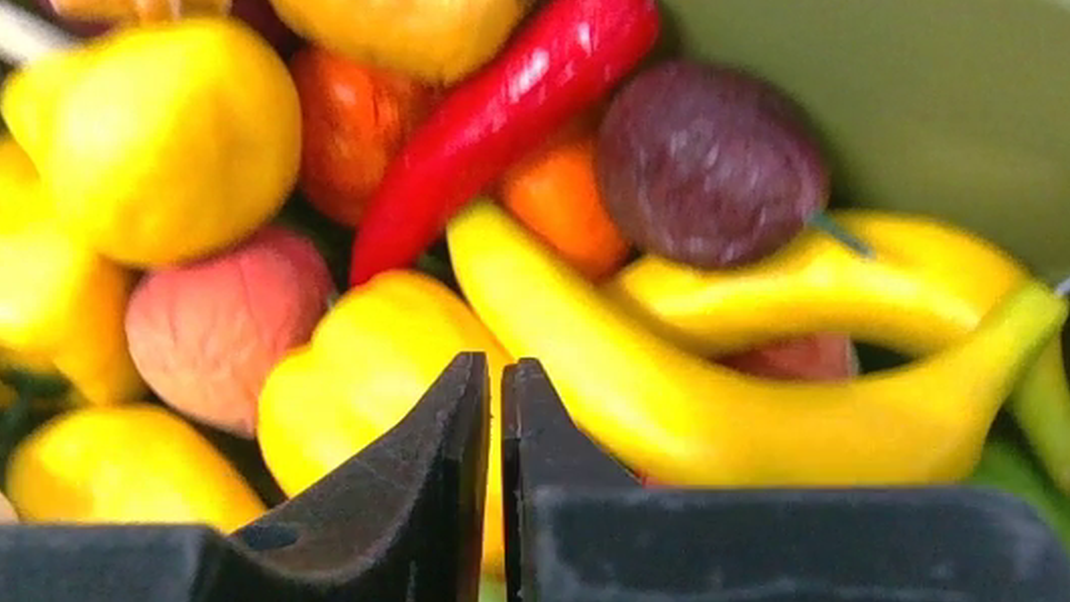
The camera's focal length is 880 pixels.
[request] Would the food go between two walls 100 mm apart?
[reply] Yep.
